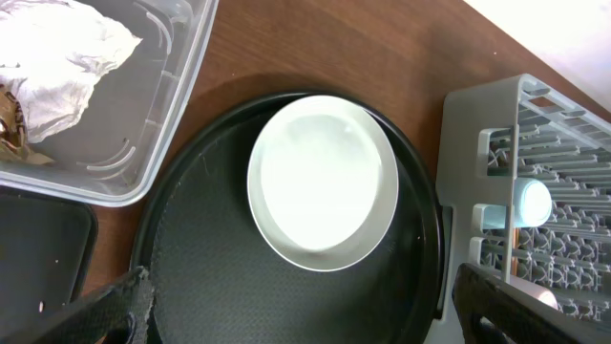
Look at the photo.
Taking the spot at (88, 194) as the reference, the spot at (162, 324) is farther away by 101 mm.
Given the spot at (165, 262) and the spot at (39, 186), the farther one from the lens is the spot at (165, 262).
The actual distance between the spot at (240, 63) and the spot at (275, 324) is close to 271 mm.
